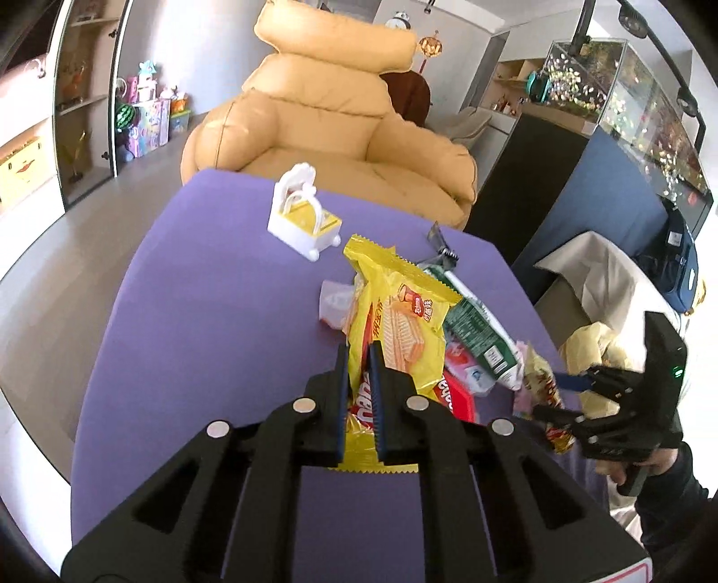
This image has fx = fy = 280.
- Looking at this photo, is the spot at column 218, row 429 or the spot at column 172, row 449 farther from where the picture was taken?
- the spot at column 172, row 449
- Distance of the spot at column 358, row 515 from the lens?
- 0.132 m
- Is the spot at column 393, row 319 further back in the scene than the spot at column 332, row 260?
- no
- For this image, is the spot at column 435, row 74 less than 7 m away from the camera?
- yes
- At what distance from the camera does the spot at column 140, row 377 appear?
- 0.140 m
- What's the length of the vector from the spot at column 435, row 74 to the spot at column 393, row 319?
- 4.556 m
